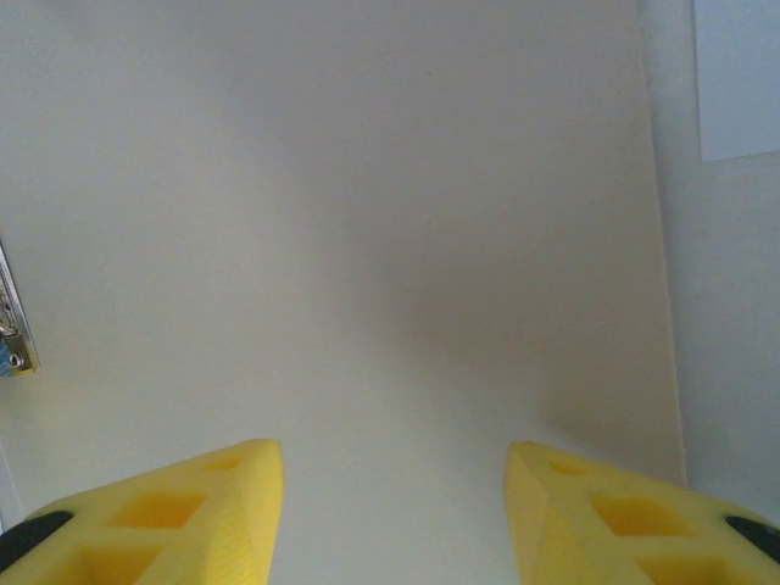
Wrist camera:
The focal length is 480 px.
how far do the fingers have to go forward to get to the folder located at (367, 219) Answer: About 0.039 metres
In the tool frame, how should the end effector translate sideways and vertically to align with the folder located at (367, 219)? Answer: Left: 0.006 metres; up: 0.037 metres
